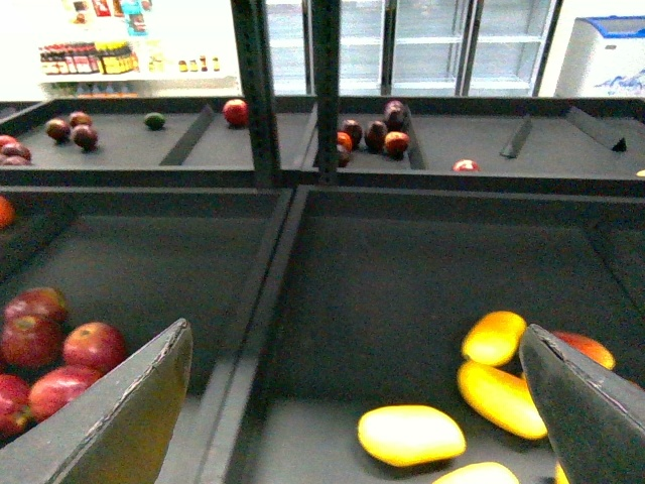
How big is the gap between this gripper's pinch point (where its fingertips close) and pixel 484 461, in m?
0.448

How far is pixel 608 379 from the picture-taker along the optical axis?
3.03 inches

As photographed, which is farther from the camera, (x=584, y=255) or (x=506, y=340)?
(x=584, y=255)

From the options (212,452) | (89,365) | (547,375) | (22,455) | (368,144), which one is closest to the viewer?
(22,455)

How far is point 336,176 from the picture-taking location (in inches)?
35.29

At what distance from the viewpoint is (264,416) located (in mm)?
519

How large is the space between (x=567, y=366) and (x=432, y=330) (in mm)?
579

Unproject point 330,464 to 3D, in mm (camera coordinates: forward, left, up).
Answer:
(460, -8, -251)

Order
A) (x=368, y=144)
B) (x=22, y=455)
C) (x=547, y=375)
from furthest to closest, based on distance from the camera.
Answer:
1. (x=368, y=144)
2. (x=547, y=375)
3. (x=22, y=455)

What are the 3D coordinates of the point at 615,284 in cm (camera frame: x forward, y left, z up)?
(72.8, -53.6, -6.9)

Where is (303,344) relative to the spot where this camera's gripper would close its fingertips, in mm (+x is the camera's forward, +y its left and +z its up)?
(522, 37, -128)

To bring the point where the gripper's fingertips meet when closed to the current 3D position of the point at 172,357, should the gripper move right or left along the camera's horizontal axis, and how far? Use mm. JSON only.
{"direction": "left", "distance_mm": 40}

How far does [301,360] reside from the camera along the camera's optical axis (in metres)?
0.596

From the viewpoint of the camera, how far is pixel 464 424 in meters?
0.493

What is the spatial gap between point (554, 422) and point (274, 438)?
0.465 meters

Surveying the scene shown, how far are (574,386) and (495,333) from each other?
514 millimetres

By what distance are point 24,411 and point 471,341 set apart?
1.891 ft

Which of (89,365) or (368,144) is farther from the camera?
(368,144)

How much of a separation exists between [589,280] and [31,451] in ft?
2.839

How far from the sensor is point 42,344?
0.577 metres

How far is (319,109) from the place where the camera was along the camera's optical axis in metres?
0.821

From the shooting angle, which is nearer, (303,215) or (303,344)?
(303,344)

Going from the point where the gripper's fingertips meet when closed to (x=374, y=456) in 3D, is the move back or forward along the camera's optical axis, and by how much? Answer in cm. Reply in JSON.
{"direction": "forward", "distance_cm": 35.6}

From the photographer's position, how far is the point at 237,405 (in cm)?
44.6

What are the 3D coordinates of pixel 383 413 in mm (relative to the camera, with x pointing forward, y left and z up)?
(465, -70, -194)

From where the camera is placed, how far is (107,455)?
0.220 ft

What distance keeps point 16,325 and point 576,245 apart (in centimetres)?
101.8
